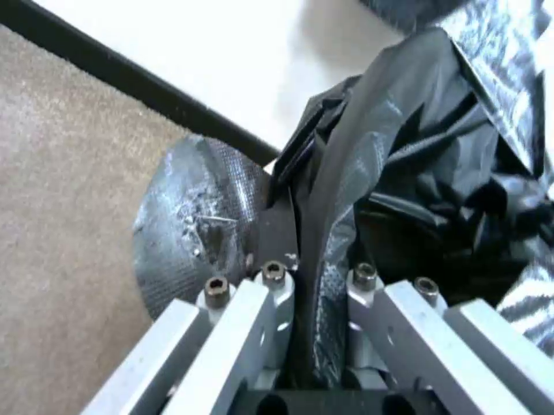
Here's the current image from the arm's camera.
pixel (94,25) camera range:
46 centimetres
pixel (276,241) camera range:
12 centimetres
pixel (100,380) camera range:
34 centimetres
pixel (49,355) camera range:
32 centimetres
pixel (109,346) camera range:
35 centimetres
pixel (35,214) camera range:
37 centimetres
